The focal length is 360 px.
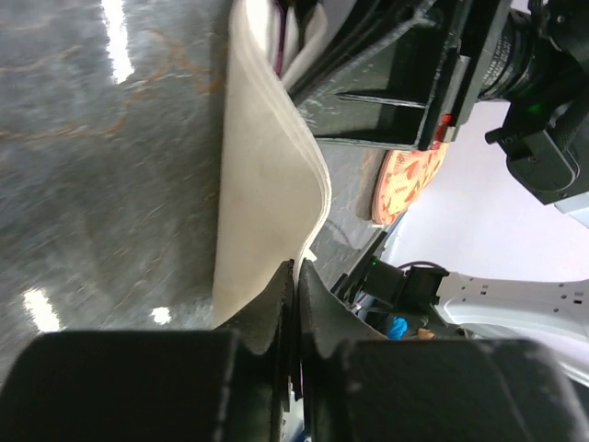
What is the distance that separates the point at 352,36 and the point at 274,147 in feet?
0.25

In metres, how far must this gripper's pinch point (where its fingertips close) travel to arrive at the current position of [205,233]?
0.06

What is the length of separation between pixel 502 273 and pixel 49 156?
0.89 m

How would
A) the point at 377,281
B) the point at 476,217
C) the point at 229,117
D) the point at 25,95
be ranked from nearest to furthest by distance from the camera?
the point at 25,95, the point at 229,117, the point at 377,281, the point at 476,217

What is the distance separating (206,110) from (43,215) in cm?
7.2

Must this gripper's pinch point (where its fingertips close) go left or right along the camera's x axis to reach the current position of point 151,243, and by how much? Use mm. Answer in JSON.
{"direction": "left", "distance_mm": 61}

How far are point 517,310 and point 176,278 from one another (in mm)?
426

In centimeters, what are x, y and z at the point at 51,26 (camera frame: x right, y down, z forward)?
(-6.2, -4.9, 9.0)

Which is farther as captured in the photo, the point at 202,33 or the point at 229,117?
the point at 229,117

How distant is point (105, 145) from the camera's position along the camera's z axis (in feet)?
0.38

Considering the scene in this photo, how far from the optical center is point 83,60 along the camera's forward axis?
9.9cm

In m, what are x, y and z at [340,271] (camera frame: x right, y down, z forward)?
(0.057, 0.067, 0.495)

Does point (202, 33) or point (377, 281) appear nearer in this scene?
point (202, 33)

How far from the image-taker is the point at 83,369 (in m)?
0.03

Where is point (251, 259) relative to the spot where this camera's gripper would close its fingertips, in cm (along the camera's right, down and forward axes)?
(-2.1, -0.1, 2.5)

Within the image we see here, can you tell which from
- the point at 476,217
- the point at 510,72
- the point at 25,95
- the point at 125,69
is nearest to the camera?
the point at 25,95

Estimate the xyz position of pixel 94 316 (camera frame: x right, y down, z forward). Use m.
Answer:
(-0.080, 0.036, 0.139)

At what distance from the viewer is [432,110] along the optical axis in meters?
0.19

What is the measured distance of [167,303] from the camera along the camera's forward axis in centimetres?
17.7

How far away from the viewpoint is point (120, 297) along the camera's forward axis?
0.482 ft

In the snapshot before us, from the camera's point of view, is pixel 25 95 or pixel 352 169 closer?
pixel 25 95

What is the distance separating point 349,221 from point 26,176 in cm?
35.6

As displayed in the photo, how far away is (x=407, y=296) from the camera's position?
55.2 cm

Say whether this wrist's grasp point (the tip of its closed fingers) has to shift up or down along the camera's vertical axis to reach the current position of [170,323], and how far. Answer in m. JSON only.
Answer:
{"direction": "down", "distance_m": 0.034}

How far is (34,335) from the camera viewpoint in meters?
0.12

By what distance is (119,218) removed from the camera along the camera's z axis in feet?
0.43

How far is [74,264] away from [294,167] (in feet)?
0.28
